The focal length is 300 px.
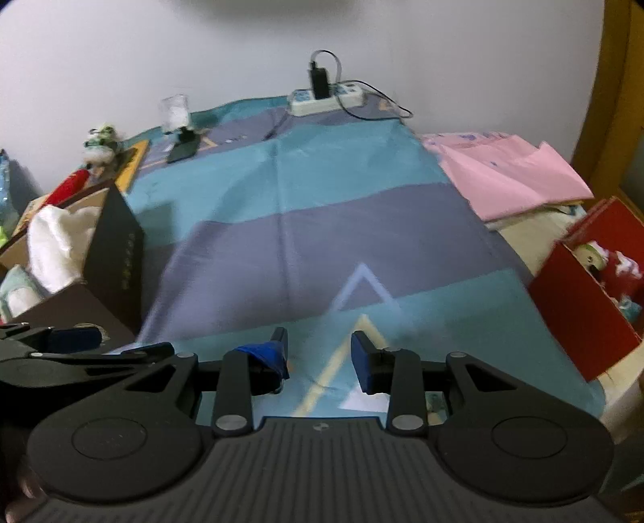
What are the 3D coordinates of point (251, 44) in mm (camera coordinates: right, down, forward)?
(-160, -483, 528)

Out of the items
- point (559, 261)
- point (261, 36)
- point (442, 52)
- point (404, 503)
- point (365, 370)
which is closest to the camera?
point (404, 503)

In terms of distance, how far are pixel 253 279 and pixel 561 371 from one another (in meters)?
0.34

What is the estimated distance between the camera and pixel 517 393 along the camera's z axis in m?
0.06

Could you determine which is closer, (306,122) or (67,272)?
(67,272)

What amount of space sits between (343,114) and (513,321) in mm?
504

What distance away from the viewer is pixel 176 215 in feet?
1.37

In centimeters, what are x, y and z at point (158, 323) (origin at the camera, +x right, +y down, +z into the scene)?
(-18.0, 6.8, 28.8)

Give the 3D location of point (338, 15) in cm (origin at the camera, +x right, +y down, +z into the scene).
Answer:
(3.5, -54.9, 50.4)

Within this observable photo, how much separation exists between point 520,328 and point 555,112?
1.00m

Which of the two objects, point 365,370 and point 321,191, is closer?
point 365,370

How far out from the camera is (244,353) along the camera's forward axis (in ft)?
0.30

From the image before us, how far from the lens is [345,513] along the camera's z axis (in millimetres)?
33

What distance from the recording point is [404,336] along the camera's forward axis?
259 mm

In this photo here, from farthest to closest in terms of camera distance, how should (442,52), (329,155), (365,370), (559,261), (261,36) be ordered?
(442,52)
(261,36)
(329,155)
(559,261)
(365,370)

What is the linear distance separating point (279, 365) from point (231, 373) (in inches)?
0.99

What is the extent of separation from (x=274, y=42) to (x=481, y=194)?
21.31 inches

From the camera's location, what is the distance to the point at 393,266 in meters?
0.31

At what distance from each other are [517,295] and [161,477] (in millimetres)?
329

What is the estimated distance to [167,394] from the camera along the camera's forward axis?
2.37 inches

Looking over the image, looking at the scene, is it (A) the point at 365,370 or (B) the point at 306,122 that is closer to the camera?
(A) the point at 365,370

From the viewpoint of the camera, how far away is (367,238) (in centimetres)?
34.3

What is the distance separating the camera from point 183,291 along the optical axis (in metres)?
0.32
